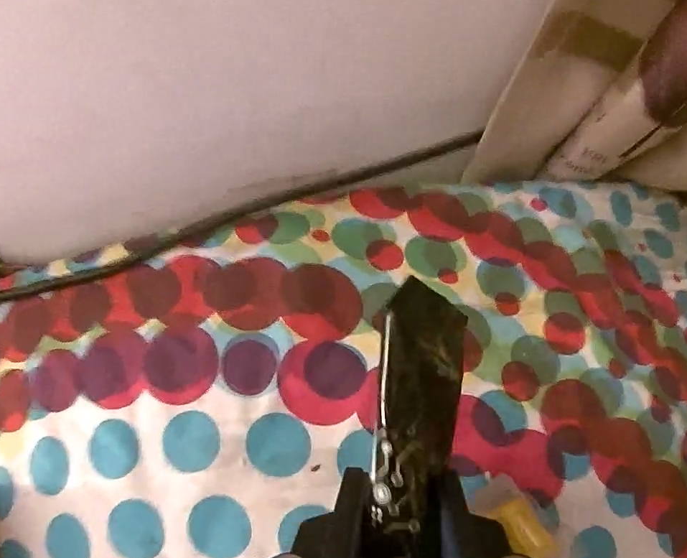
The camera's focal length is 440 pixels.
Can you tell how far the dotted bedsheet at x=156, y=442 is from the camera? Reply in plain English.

The dotted bedsheet at x=156, y=442 sits 15.0 cm from the camera.

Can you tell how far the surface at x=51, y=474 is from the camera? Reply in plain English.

The surface at x=51, y=474 sits 13.9 cm from the camera.

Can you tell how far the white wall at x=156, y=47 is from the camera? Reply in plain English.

The white wall at x=156, y=47 sits 13.8 cm from the camera.

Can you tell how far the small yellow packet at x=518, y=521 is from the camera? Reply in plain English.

The small yellow packet at x=518, y=521 sits 11.9 cm from the camera.

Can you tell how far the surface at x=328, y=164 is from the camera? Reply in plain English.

The surface at x=328, y=164 sits 20.6 cm from the camera.

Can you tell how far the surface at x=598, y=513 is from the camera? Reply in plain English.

The surface at x=598, y=513 sits 13.9 cm from the camera.

